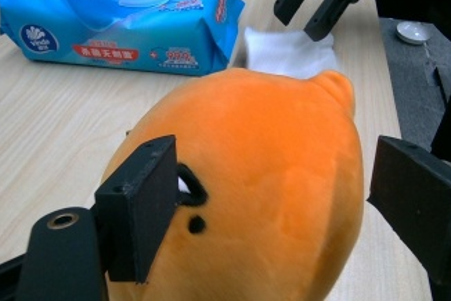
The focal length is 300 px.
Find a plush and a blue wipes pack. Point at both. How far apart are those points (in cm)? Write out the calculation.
Plush: pixel (258, 243), depth ~ 9.0 cm
Blue wipes pack: pixel (148, 20), depth ~ 25.3 cm
Offset across the image ~ 15.6 cm
Depth offset = 25.3 - 9.0 = 16.3 cm
Distance = sqrt(offset across the image**2 + depth offset**2) = sqrt(15.6**2 + 16.3**2) = 22.6 cm
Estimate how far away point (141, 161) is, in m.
0.077
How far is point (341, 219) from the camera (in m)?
0.098
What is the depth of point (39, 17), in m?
0.257
